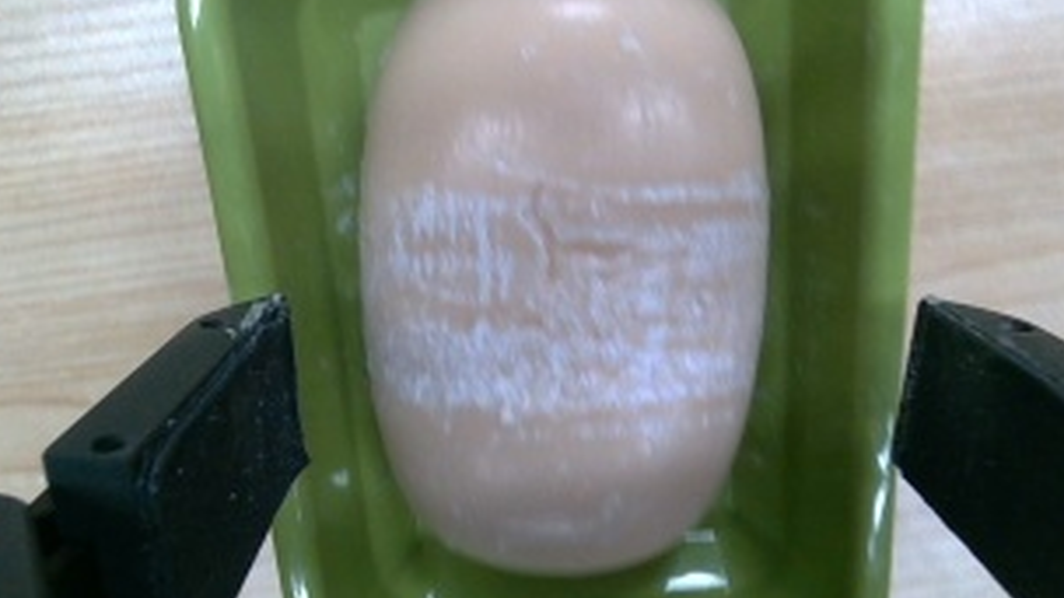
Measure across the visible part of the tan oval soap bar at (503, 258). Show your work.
Physical span ≈ 5.5 cm
Edge pixels: (362, 258), (764, 258)
Span in pixels = 764 - 362 = 402 px
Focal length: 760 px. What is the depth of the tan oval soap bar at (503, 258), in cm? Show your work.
Distance from the camera = focal length × physical span / span in pixels = 760 × 5.5 / 402 = 10.4 cm
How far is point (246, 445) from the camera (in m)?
0.08
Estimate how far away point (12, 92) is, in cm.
13.1
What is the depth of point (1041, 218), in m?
0.14
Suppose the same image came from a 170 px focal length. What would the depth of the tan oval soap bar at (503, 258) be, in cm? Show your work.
Distance from the camera = focal length × physical span / span in pixels = 170 × 5.5 / 402 = 2.3 cm
